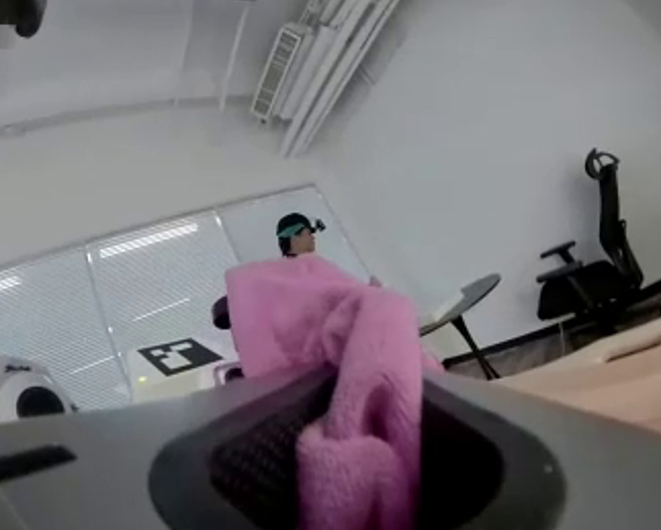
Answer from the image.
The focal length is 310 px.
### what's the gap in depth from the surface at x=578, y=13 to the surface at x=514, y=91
0.50 meters.

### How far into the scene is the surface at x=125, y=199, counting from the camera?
2.22 meters.

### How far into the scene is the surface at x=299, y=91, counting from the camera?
2.35 meters.

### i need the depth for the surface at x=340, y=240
2.98 meters.

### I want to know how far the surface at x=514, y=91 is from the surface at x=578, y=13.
0.62 meters.

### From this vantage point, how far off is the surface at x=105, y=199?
2.15 meters.

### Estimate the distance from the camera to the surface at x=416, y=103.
2.14 meters.

